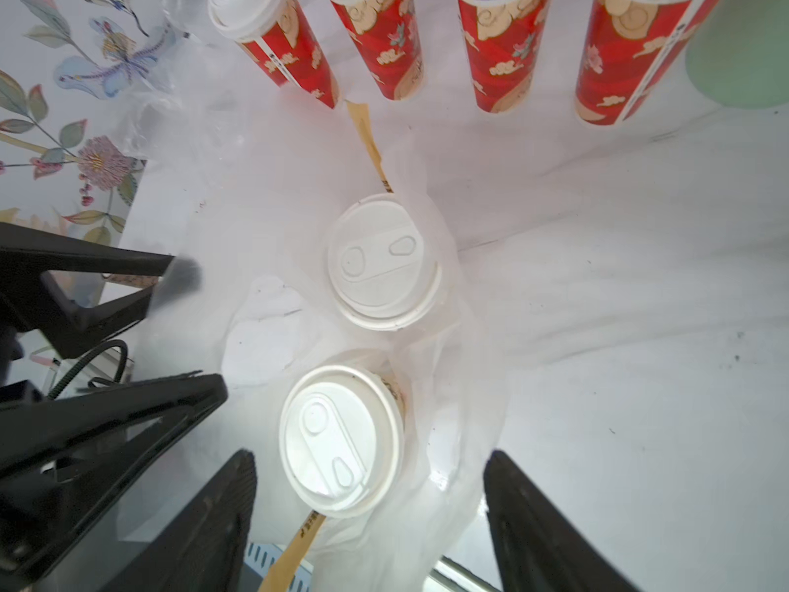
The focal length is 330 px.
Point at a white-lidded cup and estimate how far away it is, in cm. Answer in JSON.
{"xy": [383, 268], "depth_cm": 21.3}
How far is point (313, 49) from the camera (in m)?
0.384
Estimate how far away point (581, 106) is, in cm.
33.7
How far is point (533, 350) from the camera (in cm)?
33.7
